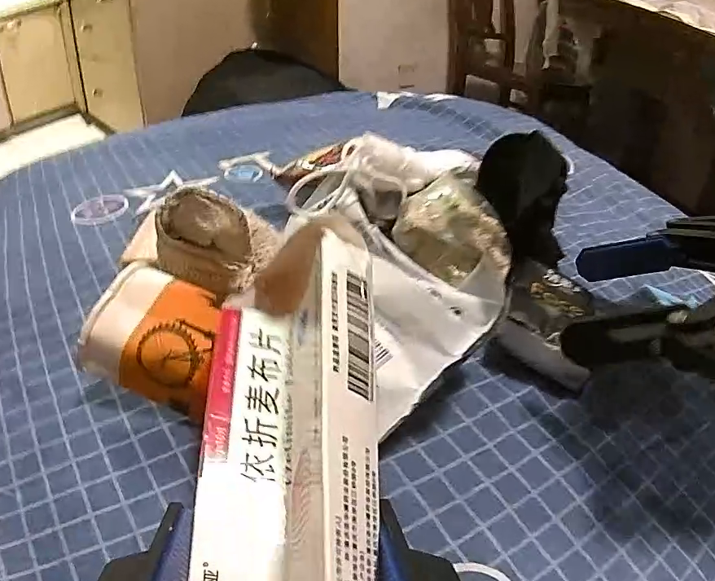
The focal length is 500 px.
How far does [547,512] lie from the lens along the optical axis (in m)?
0.149

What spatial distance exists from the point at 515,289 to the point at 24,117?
2984 mm

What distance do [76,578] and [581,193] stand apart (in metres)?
0.408

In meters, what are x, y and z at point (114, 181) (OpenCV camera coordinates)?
(-0.175, -0.088, 0.335)

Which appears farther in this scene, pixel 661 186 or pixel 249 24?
pixel 249 24

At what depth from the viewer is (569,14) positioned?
991 millimetres

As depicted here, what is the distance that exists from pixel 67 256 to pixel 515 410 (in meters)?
0.244

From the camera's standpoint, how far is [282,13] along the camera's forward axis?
1.487 metres

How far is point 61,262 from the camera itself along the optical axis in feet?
0.804

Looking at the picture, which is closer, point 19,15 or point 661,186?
point 661,186

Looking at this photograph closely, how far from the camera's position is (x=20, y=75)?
213.5 centimetres

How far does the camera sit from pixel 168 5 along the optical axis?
4.286ft

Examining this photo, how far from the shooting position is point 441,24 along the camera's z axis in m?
1.662

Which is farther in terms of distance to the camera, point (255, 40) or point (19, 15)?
point (19, 15)

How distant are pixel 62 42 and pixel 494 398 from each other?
117.41 inches

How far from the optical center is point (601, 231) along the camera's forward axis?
323 millimetres

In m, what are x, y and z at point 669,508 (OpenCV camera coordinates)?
(0.124, 0.074, 0.151)

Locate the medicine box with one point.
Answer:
(287,483)
